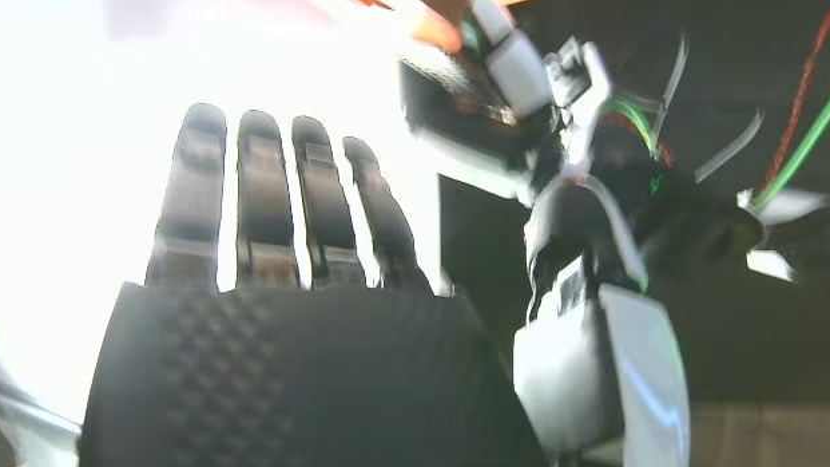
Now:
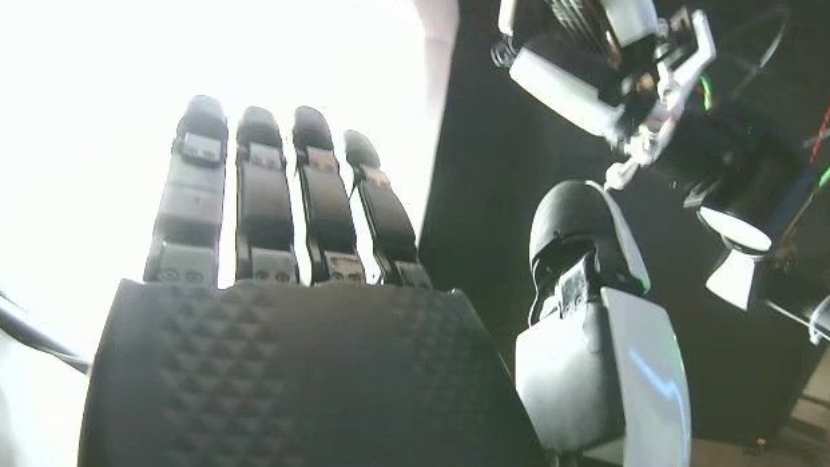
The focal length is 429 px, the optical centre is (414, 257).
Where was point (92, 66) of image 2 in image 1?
[76, 175]
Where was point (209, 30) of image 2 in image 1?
[179, 112]
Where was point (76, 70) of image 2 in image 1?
[62, 182]
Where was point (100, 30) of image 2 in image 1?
[77, 139]
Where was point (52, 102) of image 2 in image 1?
[47, 217]
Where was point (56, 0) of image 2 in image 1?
[30, 123]
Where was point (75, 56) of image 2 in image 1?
[59, 170]
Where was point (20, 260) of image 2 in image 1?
[48, 369]
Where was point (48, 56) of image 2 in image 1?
[34, 176]
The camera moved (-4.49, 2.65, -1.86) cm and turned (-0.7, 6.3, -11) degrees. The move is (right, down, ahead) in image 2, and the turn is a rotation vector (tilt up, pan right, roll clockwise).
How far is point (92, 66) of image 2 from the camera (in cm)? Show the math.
Same point in image 1: (76, 175)
Lens distortion: too large to triangulate
Estimated depth ~ 35.7 cm
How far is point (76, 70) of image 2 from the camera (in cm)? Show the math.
Same point in image 1: (62, 182)
Lens distortion: too large to triangulate
Estimated depth ~ 35.0 cm
